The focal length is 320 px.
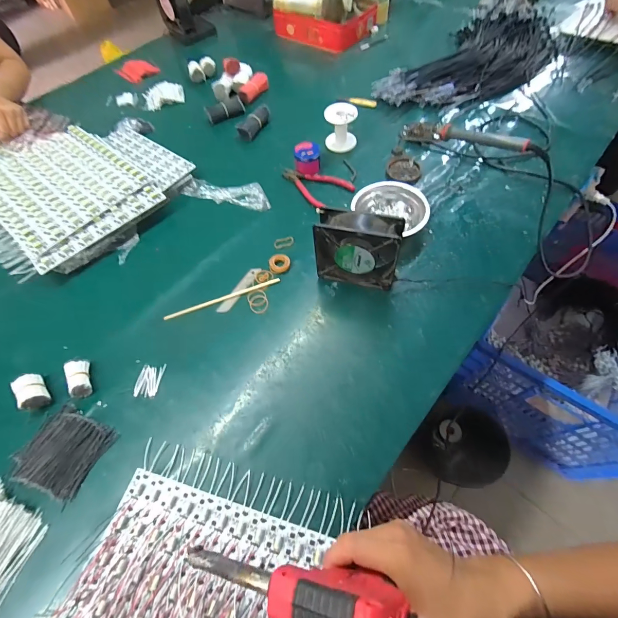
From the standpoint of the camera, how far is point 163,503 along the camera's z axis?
1.263ft

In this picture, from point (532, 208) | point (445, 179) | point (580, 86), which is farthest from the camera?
point (580, 86)

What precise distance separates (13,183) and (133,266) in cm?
30.6

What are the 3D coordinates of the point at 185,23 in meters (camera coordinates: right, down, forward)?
(-0.342, -0.788, 0.898)

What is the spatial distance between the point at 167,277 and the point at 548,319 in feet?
4.162

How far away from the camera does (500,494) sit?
92.4 cm

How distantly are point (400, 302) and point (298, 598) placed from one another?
0.382 meters

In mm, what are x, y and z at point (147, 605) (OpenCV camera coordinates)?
(-166, 305, 334)

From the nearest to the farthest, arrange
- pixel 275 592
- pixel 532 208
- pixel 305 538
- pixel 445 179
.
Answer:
pixel 275 592 → pixel 305 538 → pixel 532 208 → pixel 445 179

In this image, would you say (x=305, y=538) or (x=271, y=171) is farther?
(x=271, y=171)

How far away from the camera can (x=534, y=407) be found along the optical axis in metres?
0.821

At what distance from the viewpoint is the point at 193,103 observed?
2.700 ft

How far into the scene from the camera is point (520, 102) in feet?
2.359

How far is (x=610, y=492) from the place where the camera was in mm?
873

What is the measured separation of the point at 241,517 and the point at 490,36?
1.104 metres

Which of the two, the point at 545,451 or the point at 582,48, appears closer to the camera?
the point at 582,48

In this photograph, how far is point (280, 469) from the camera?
1.289 feet

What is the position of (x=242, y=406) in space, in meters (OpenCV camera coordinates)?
(-0.091, 0.133, 0.442)

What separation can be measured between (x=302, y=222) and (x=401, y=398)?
0.351m

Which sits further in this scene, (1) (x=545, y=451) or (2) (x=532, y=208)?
(1) (x=545, y=451)

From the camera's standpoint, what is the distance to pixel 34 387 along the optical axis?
1.477ft

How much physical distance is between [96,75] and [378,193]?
911mm

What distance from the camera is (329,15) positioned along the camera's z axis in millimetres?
852
